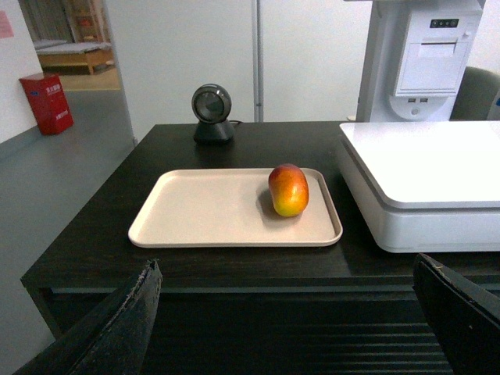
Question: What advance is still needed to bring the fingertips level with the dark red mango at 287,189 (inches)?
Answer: Around 12.7in to go.

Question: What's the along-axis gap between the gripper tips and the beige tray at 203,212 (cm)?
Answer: Roughly 34.0cm.

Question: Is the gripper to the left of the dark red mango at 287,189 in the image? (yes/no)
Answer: Yes

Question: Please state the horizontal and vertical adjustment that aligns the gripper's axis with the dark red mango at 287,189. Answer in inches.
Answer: It's 1.5in to the right and 6.2in down.

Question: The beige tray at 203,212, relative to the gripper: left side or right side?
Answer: Left.

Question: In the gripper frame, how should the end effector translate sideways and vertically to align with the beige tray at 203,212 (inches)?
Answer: It's 3.6in to the left and 8.2in down.

